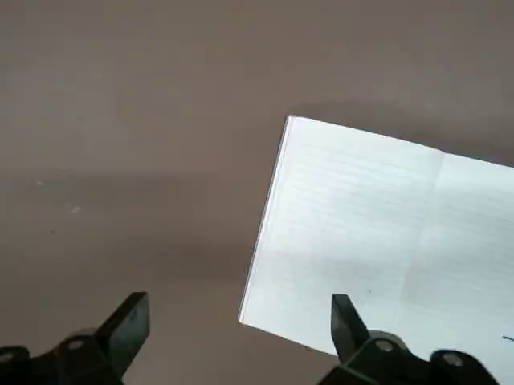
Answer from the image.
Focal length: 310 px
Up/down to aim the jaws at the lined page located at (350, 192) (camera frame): Up.
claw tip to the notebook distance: 190 mm.
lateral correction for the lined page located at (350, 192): 90 mm right.
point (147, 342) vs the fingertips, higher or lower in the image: Lower.
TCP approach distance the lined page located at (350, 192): 135 mm.
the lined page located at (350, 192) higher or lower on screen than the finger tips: Higher.
